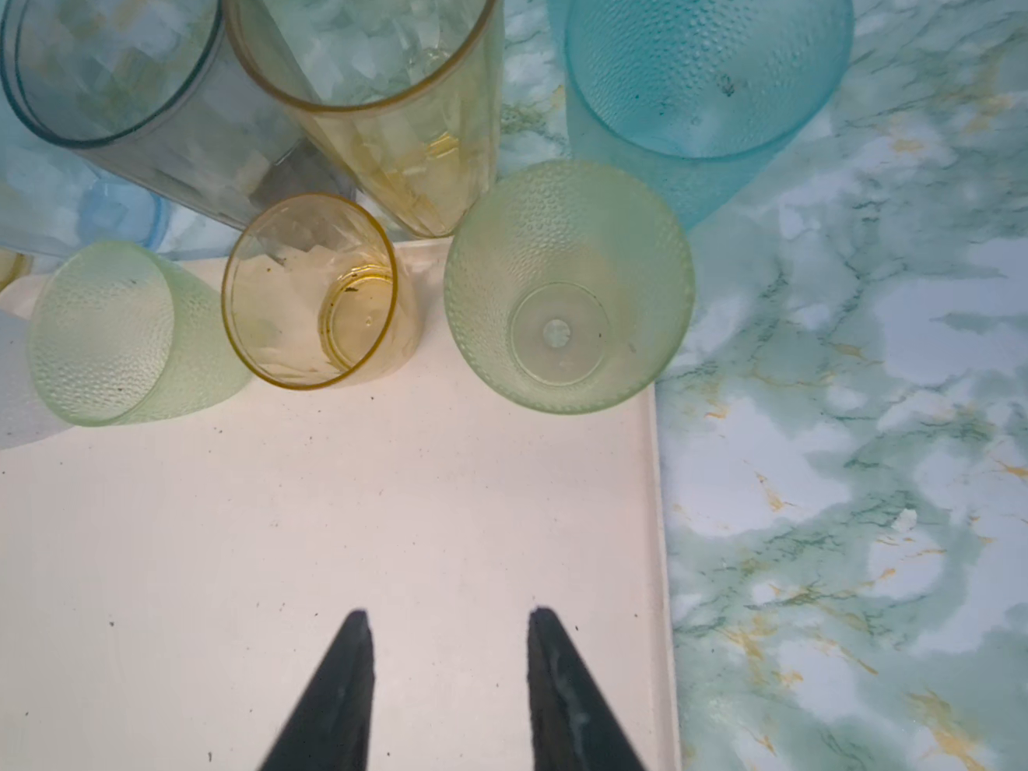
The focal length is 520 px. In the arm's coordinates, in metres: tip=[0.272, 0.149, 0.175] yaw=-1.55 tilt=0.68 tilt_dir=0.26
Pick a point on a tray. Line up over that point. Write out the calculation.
Tray: at (174, 555)
Going straight down, the gripper lands at: (504, 518)
Gap right in the image: about -0.179 m
Gap up in the image: about -0.022 m
Image right, in the arm's axes = (cos(yaw), sin(yaw)) = (cos(-1.55), sin(-1.55)) = (0.021, -1.000)
Image up, in the arm's axes = (-sin(yaw), cos(yaw)) = (1.000, 0.021)
Move = gap right * image right + gap up * image up = -0.179 * (0.021, -1.000) + (-0.022) * (1.000, 0.021) = (-0.026, 0.179) m
New position = tip + move = (0.272, 0.149) + (-0.026, 0.179) = (0.246, 0.328) m
Length of the move = sqrt((-0.026)^2 + 0.179^2) = 0.181 m
Already lined up (within 0.02 m)? 0.181 >= 0.02, so no
